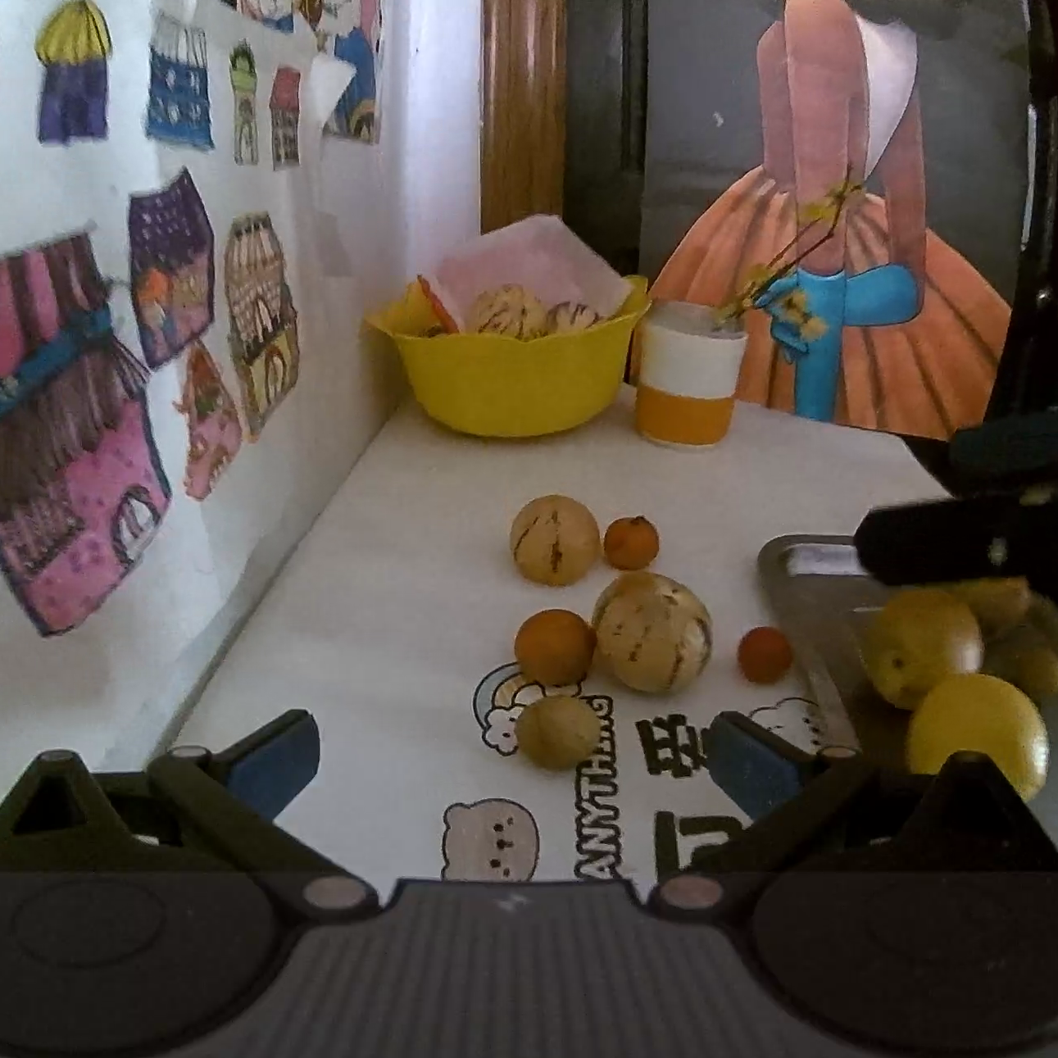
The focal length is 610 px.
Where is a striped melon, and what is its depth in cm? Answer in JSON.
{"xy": [651, 627], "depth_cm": 21.8}
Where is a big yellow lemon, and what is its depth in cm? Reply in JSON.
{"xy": [974, 711], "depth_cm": 16.6}
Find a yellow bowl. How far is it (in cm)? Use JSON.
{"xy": [478, 383], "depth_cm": 39.4}
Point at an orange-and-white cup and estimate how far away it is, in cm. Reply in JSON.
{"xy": [692, 360], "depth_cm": 40.6}
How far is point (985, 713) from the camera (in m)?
0.163
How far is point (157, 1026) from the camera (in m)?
0.034
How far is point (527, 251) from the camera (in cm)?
41.9
